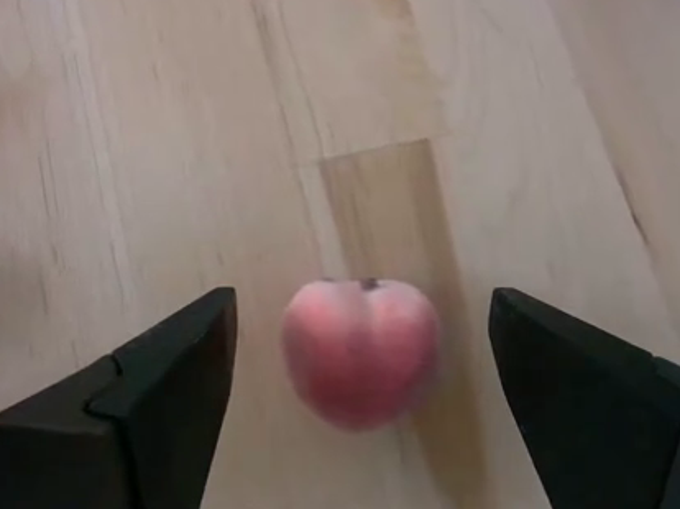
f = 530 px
Query: Give me the depth of the pink peach. (in inches) A rough figure will do. Reply in plain English.
Result: I'd say 4 in.
Query: Could you tell me whether the pink peach would fit into a gap 2 in wide? True or false?
Result: true
